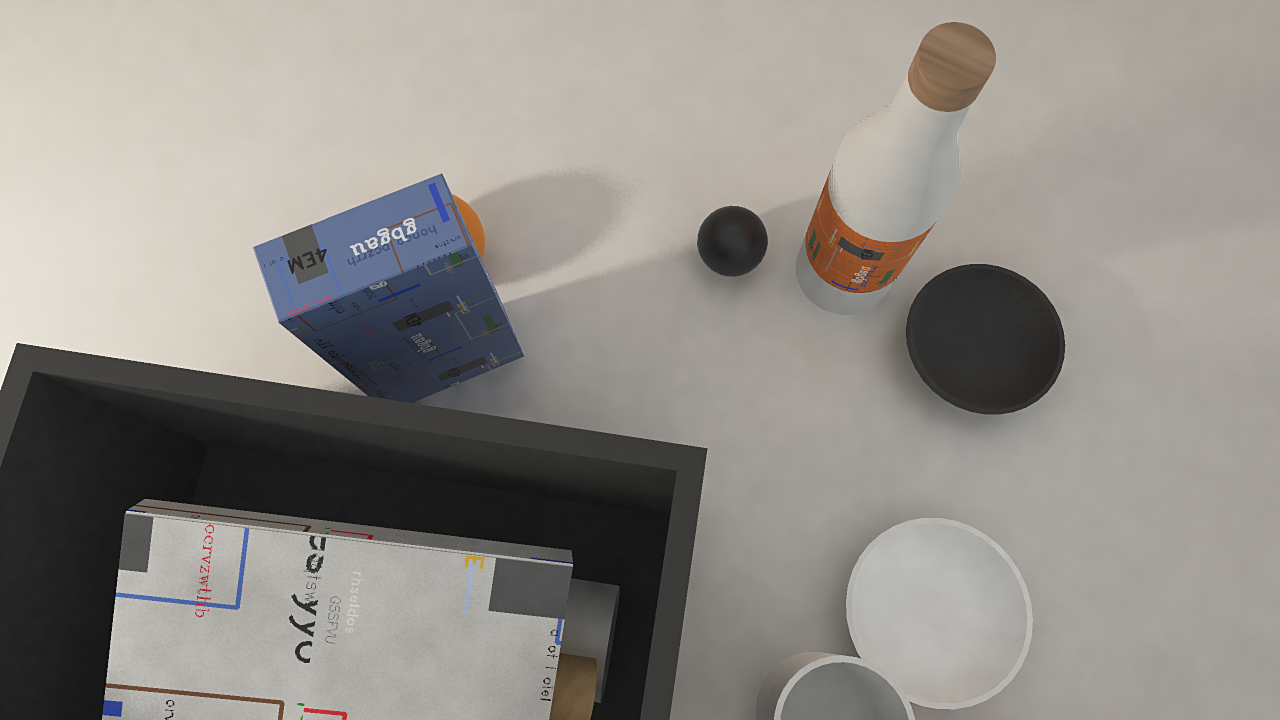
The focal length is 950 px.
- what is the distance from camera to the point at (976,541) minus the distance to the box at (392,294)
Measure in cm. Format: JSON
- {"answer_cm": 10.5}
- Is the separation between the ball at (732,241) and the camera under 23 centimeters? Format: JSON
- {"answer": false}
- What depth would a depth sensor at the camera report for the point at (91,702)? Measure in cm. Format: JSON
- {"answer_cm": 48.6}
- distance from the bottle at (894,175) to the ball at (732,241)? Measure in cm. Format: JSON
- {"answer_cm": 14.0}
